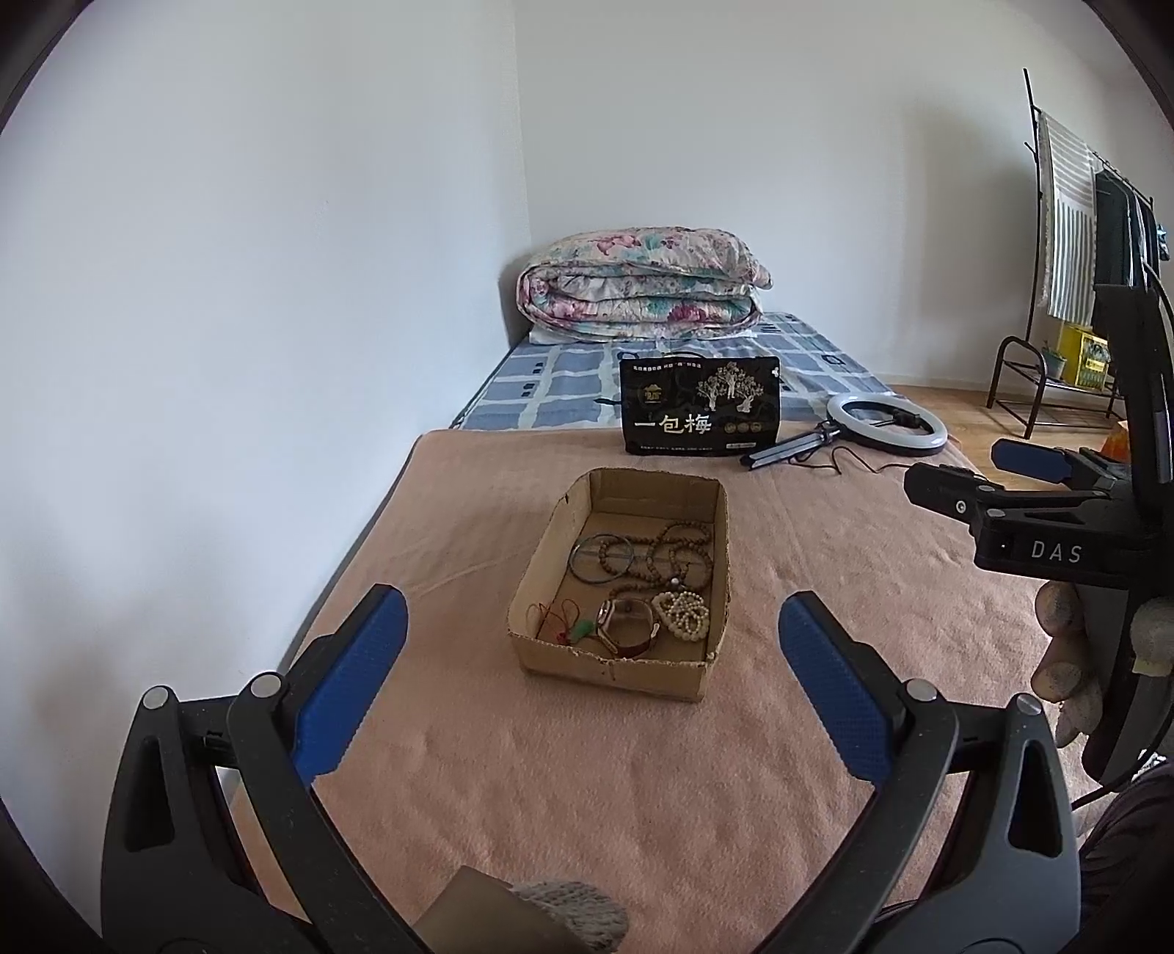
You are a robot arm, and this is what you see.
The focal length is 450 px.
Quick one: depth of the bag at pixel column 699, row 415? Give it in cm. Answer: 63.9 cm
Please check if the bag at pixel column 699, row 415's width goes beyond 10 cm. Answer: Yes
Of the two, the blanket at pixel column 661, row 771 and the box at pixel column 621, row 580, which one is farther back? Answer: The box
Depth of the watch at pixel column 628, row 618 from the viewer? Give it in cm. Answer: 40.2 cm
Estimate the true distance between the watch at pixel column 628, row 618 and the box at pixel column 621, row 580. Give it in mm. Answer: 58 mm
